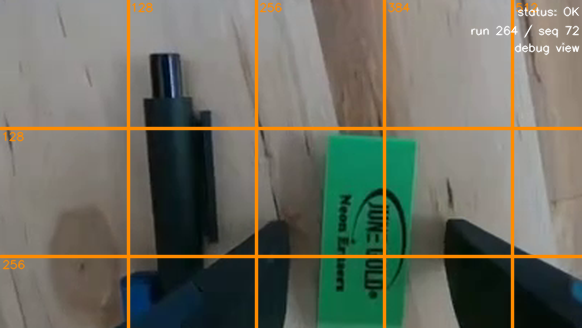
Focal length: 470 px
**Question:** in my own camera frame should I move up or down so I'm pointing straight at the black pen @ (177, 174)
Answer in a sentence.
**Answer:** For the fingers to point right at the black pen @ (177, 174), the wrist-cam view says move up.

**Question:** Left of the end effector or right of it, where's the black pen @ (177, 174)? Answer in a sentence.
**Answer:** With the gripper as reference, the black pen @ (177, 174) sits to the left.

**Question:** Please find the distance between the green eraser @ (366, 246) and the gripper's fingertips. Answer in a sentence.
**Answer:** Right now, the green eraser @ (366, 246) is 17 millimeters from the gripper tips.

